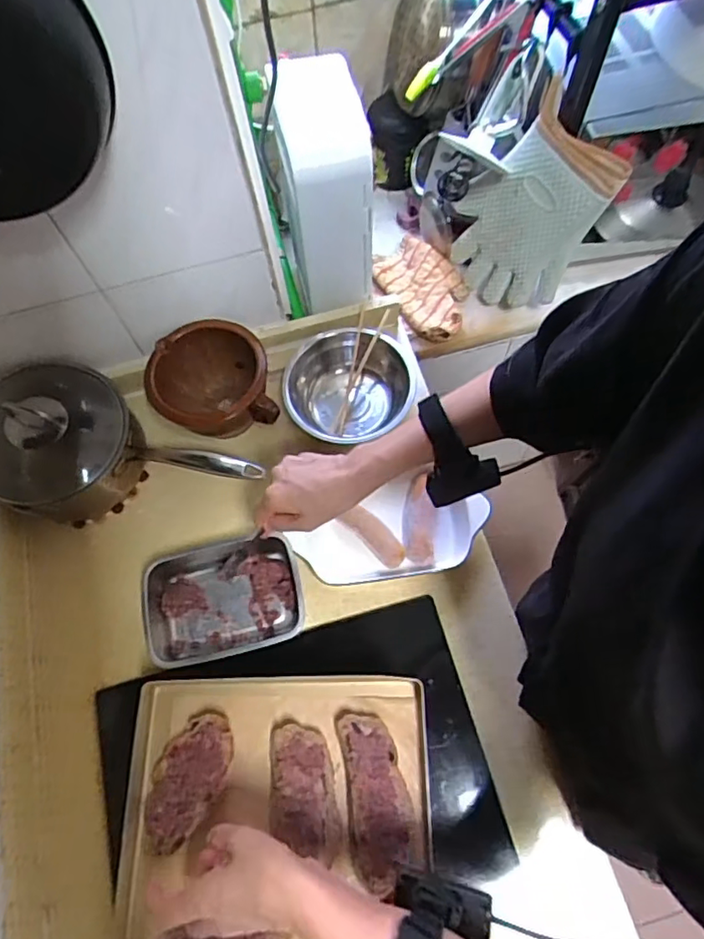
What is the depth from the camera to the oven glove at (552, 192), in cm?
81.1
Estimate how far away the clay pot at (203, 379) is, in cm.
76.5
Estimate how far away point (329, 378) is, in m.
0.755
